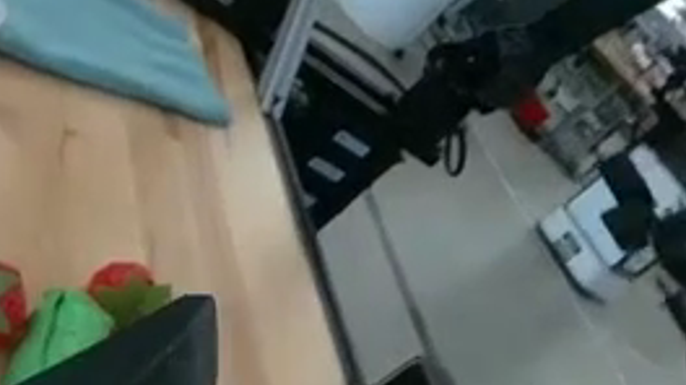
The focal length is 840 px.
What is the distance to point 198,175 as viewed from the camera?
486 mm

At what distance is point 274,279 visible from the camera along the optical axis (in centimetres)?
47.2

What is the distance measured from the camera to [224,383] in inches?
15.06

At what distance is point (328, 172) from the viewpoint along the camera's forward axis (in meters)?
0.95

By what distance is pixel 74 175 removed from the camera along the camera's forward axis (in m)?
0.40

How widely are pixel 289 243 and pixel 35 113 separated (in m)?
0.17

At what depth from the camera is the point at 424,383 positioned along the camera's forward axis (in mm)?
466

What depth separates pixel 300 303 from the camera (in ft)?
1.56

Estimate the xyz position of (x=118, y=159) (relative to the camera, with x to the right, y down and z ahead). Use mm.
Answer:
(-115, -17, 438)

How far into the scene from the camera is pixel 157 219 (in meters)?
0.43

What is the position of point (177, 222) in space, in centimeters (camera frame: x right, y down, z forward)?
(-8.5, 1.5, 44.1)

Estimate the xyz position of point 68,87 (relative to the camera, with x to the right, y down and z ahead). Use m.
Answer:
(-0.144, -0.055, 0.449)

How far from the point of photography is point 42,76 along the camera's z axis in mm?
438
